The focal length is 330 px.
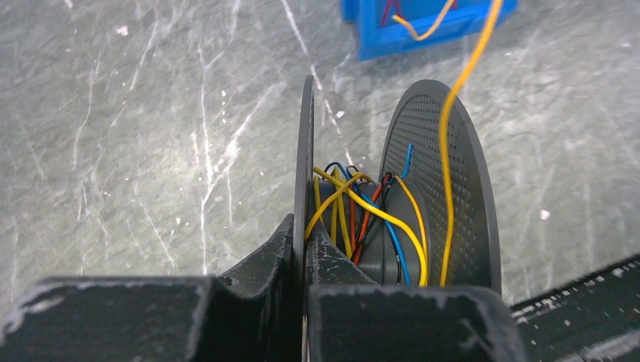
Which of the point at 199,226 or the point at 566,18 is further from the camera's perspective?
the point at 566,18

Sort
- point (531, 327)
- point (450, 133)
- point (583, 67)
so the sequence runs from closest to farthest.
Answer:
1. point (450, 133)
2. point (531, 327)
3. point (583, 67)

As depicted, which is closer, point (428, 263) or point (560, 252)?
point (428, 263)

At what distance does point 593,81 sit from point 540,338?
286 mm

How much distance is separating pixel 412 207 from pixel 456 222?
0.039m

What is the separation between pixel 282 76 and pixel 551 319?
382mm

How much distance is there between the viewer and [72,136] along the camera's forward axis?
0.348m

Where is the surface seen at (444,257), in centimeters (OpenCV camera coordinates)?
(5.2, 3.1, 13.5)

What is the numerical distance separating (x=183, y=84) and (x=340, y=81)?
173mm

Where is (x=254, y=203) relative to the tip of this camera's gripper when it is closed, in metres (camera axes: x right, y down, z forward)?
(-0.062, 0.004, 0.194)

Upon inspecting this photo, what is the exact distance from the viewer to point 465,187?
0.126 metres

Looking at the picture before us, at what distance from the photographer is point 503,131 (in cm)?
35.3

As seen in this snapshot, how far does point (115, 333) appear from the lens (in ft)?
0.101

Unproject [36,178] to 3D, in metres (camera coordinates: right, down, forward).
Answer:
(-0.302, -0.005, 0.344)

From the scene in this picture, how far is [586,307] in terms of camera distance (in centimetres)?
33.5

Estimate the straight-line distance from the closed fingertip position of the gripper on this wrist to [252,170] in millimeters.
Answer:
210

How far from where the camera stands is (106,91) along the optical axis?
35.3 centimetres

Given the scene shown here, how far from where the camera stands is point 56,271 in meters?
0.335

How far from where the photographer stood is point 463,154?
0.128m

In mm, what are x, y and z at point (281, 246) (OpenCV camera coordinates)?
(-12, 20, 102)

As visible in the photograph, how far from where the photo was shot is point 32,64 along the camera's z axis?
1.166 feet

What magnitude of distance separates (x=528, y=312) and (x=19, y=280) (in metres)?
0.530

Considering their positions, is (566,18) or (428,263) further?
(566,18)

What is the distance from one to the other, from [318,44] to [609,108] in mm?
330

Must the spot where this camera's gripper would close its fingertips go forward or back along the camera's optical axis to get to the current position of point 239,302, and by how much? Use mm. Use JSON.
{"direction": "back", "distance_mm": 107}

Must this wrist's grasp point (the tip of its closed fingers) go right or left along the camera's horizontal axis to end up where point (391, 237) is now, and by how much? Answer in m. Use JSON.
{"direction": "right", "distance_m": 0.042}

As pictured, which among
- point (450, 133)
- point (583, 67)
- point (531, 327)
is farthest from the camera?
point (583, 67)
